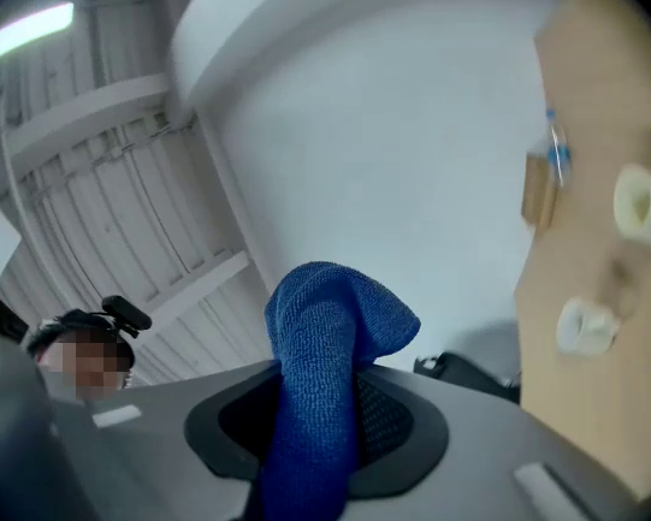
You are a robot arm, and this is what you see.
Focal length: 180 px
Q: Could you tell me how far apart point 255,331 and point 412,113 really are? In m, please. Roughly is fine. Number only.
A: 2.5
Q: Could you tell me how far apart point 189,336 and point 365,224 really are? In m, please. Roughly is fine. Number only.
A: 1.9
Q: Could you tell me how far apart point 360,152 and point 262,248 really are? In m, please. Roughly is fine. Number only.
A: 1.2
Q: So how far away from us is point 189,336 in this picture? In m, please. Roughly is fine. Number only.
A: 1.5
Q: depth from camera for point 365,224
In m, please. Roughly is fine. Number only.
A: 0.9
